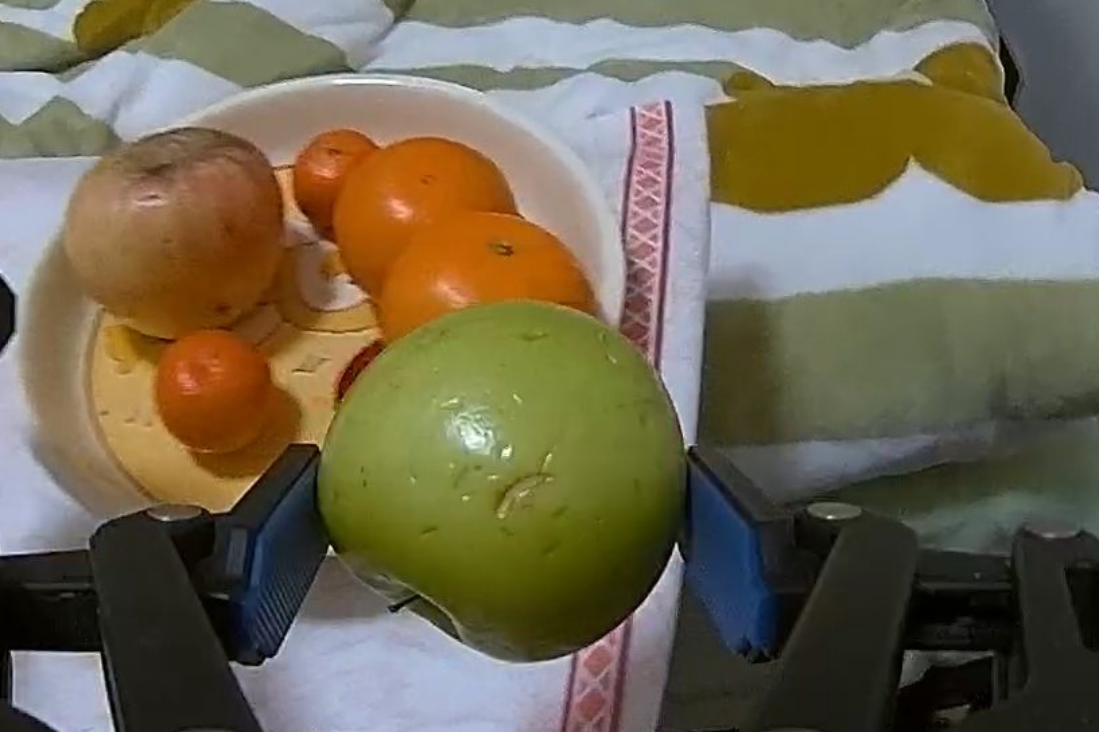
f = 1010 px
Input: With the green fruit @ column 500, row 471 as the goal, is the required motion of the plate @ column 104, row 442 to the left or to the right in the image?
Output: right
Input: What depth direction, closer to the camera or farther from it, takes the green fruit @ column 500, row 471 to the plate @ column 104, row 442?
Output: farther
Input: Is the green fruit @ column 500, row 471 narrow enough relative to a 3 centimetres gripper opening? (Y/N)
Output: N.
